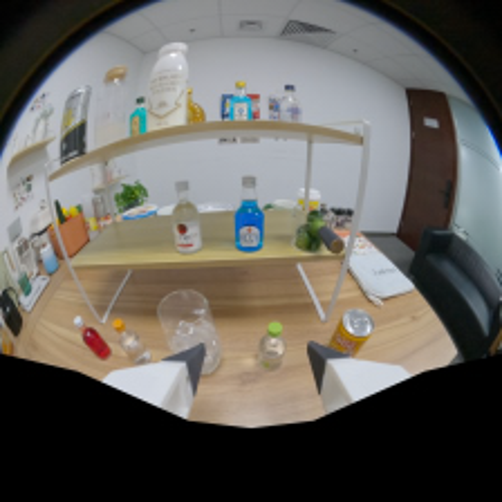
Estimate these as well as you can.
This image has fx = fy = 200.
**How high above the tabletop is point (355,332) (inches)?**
3.7 inches

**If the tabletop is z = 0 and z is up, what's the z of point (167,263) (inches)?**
6.1 inches

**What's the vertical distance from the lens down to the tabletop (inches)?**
11.7 inches

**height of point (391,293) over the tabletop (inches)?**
0.7 inches

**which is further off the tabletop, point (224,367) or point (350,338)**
Point (350,338)

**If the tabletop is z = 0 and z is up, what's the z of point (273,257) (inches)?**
6.2 inches

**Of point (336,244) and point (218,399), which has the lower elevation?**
Point (218,399)

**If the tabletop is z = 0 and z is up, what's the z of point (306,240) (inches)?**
7.0 inches

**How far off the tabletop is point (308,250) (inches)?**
6.4 inches

